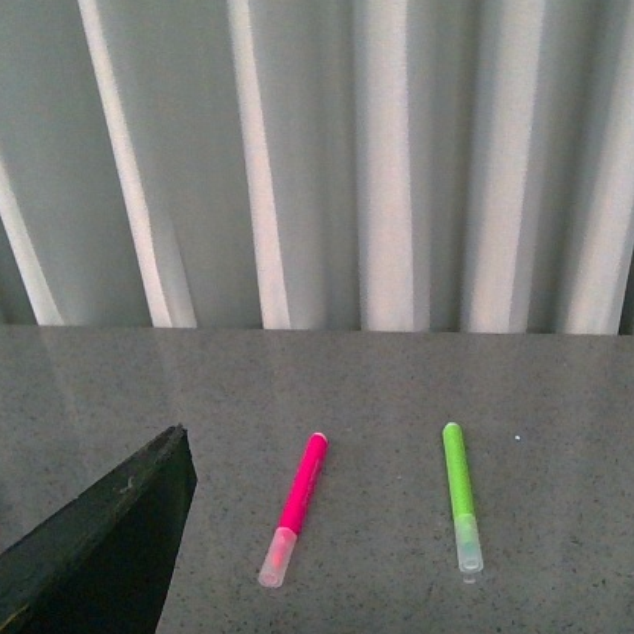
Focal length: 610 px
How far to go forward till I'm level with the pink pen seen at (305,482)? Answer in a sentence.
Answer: Along the tool axis, the pink pen seen at (305,482) sits beyond the tool tip by 24.8 centimeters.
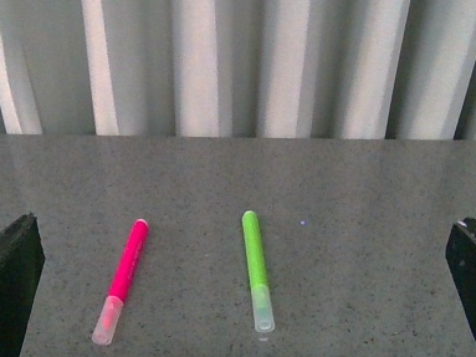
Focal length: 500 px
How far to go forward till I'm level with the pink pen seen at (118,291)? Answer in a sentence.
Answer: Along the tool axis, the pink pen seen at (118,291) sits beyond the tool tip by 21.3 centimeters.
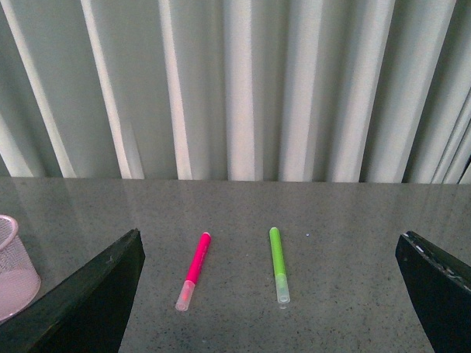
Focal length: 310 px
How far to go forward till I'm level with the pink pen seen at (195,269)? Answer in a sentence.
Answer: Along the tool axis, the pink pen seen at (195,269) sits beyond the tool tip by 22.6 centimeters.
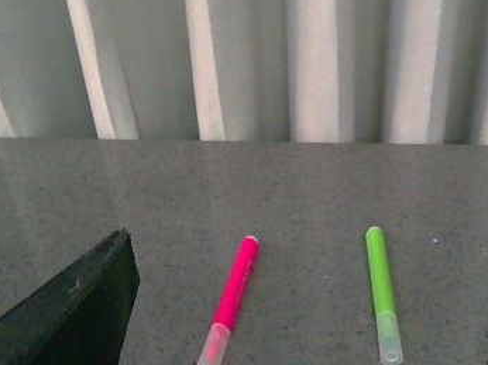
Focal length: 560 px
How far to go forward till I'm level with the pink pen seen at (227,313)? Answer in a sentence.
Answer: Along the tool axis, the pink pen seen at (227,313) sits beyond the tool tip by 21.7 centimeters.
